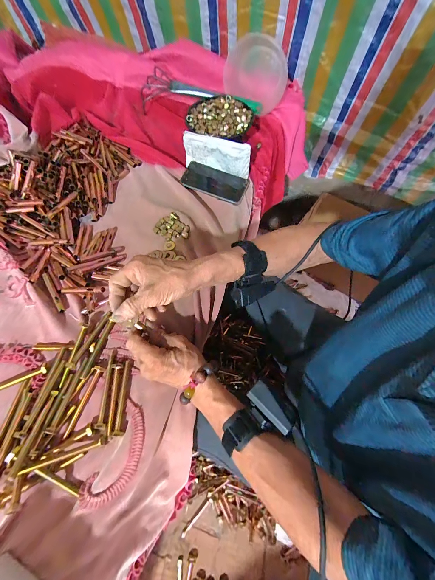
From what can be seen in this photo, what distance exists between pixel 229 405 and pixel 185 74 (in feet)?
2.98

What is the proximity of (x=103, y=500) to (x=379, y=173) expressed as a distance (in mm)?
1090

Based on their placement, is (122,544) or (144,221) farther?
(144,221)

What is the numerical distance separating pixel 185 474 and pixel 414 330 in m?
0.40

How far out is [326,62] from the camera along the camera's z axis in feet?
2.18

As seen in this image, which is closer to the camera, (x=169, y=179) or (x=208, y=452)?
(x=208, y=452)

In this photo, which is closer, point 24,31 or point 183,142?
point 183,142

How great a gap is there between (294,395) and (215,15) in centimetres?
96.0

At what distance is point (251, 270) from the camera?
36.1 cm

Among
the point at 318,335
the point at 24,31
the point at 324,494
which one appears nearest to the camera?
the point at 324,494

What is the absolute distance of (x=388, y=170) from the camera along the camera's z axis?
30.86 inches

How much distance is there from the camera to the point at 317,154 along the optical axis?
34.00 inches

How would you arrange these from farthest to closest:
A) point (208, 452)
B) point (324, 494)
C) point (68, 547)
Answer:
point (208, 452), point (68, 547), point (324, 494)

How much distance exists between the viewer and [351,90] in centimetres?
67.7

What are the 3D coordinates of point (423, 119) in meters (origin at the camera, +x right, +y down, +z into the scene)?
(0.565, -0.472, 0.636)

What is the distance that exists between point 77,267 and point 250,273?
31.4cm

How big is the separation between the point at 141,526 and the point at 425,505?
36.3cm

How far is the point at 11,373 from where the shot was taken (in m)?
0.39

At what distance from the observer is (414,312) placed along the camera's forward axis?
0.733 feet

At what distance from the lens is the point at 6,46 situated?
2.296 ft

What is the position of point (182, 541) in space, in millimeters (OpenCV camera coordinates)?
(-95, 681, 671)

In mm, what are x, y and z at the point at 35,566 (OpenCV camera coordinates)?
(-216, 328, 296)

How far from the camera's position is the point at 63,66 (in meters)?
0.64
